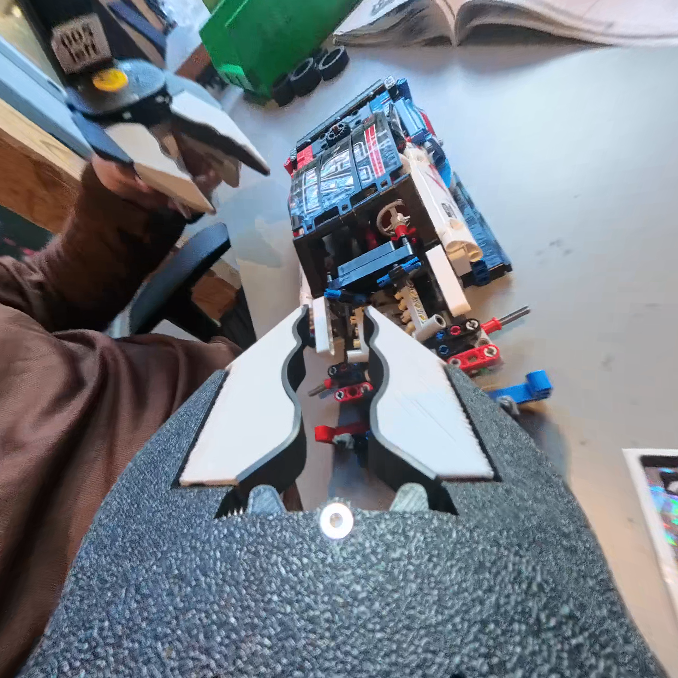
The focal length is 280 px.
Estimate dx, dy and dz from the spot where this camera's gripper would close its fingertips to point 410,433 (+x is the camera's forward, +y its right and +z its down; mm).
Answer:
(-80, 19, 38)

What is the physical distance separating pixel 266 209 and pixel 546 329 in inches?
12.61

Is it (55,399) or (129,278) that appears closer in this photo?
(55,399)

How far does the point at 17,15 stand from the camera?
341.1 centimetres

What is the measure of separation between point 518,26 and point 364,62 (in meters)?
0.192

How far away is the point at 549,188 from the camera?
0.579 ft

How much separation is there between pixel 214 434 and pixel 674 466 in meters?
0.164

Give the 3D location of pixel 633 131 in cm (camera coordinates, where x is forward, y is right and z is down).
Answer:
(16.4, 17.0, -12.0)

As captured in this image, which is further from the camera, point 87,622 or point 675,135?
point 675,135

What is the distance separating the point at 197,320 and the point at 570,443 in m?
0.538

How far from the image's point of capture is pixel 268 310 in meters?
0.271

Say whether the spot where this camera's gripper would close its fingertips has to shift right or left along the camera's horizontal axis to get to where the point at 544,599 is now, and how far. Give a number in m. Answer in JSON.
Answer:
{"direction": "right", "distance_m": 0.031}

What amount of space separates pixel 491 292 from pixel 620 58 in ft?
0.605

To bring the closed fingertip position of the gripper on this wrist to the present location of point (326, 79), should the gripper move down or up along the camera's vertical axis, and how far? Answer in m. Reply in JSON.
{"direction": "up", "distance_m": 0.356}

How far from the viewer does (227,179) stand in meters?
0.271

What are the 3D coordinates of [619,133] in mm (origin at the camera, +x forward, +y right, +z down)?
(168, 166, -121)

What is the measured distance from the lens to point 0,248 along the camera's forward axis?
2.528 m

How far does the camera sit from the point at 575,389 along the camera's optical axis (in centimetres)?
13.2

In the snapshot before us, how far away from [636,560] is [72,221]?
475mm

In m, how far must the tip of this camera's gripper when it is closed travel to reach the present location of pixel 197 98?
0.233

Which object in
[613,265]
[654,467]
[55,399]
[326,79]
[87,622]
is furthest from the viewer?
[326,79]

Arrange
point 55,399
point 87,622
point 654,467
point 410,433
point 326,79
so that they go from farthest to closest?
1. point 326,79
2. point 55,399
3. point 654,467
4. point 410,433
5. point 87,622

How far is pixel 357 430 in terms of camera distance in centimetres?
16.8

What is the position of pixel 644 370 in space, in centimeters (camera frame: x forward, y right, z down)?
(12.2, 13.1, 1.4)

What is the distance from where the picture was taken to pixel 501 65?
0.240 metres

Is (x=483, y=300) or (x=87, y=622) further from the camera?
(x=483, y=300)

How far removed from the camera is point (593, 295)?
0.143 meters
